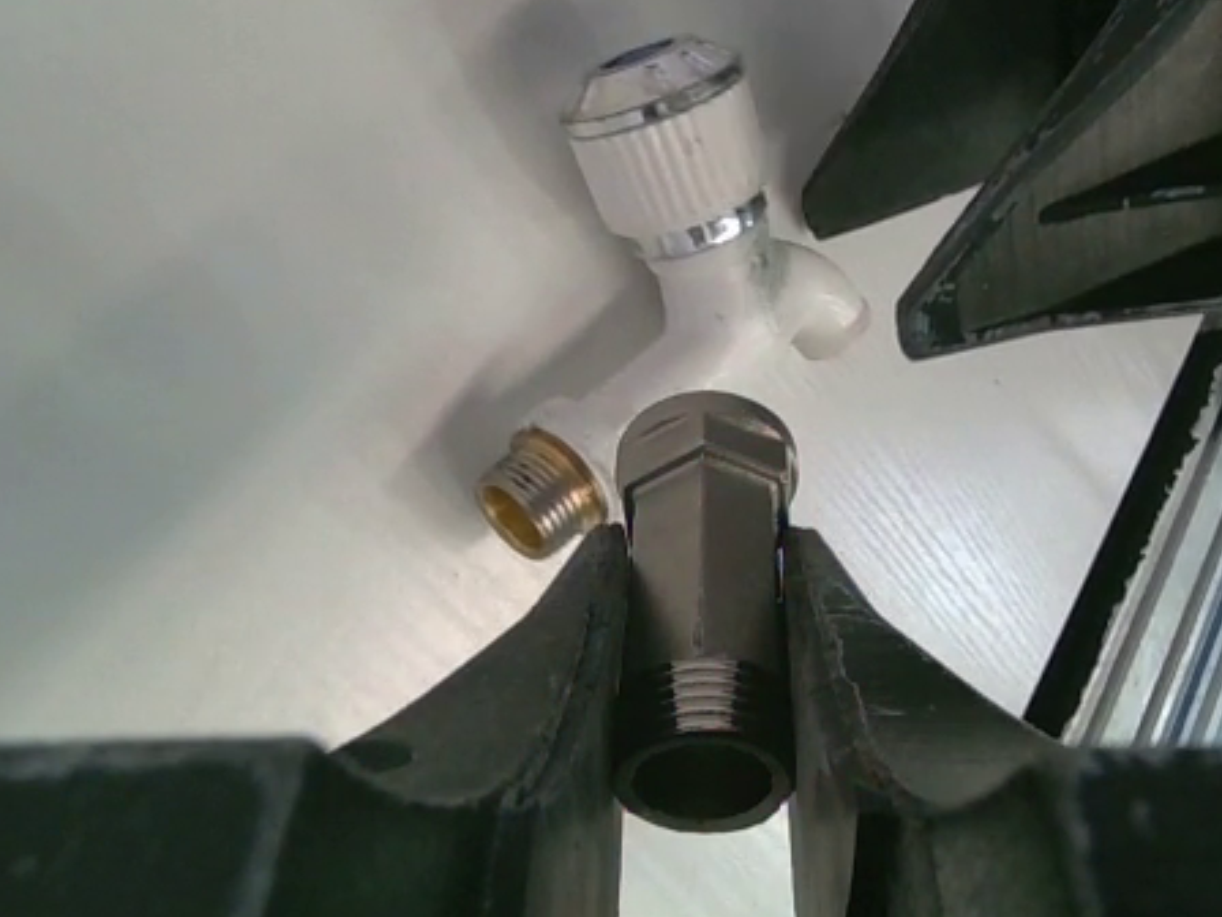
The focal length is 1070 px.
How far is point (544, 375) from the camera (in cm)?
21.9
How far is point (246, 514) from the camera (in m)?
0.180
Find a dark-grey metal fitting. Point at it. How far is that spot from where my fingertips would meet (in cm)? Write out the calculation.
Where the fingertips would meet: pixel (706, 555), depth ≈ 14.9 cm
Dark-grey metal fitting: pixel (705, 585), depth ≈ 12.2 cm
Ahead = object depth - fingertip depth = 12.2 - 14.9 = -2.7 cm
Right of the fingertips ≈ 0.0 cm
Down from the fingertips ≈ 0.0 cm
Distance = √(ahead² + right² + down²) = √((-2.7)² + 0.0² + 0.0²) = 2.7 cm
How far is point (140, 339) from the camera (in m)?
0.170
